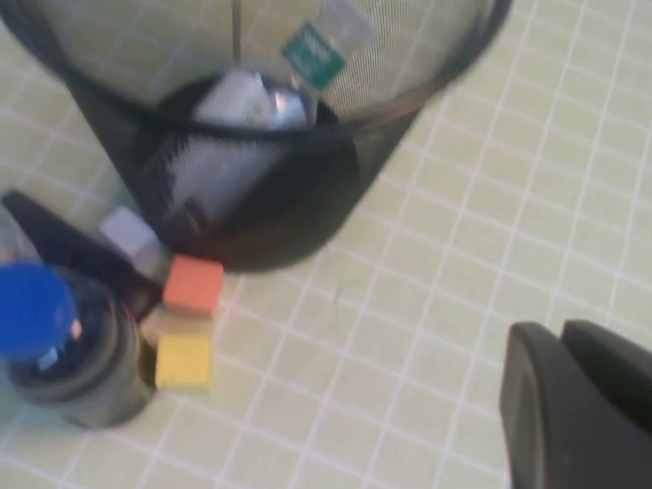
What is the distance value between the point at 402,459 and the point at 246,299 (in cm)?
16.1

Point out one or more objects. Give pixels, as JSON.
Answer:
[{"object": "wastebasket", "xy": [256, 218]}, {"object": "orange block", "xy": [194, 286]}]

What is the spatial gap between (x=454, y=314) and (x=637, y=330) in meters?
0.149

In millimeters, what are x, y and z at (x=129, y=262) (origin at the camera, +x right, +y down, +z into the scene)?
(-136, 3, 436)

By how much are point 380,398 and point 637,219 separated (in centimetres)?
28.3

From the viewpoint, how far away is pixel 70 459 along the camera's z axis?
40.2 centimetres

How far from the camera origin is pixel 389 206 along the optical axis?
0.512 m

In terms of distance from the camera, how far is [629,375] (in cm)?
9.5

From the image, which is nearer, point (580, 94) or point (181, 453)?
point (181, 453)

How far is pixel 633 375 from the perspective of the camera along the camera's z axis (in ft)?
0.309

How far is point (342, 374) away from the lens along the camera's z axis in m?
0.454

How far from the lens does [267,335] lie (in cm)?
45.3

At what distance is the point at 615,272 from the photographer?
52.1 centimetres

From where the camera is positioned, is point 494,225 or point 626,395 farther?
point 494,225

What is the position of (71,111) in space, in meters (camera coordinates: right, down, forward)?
(-0.203, -0.118, 0.503)

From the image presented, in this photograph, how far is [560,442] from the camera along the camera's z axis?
75 millimetres

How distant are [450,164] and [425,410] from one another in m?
0.211

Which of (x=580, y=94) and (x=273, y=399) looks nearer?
(x=273, y=399)
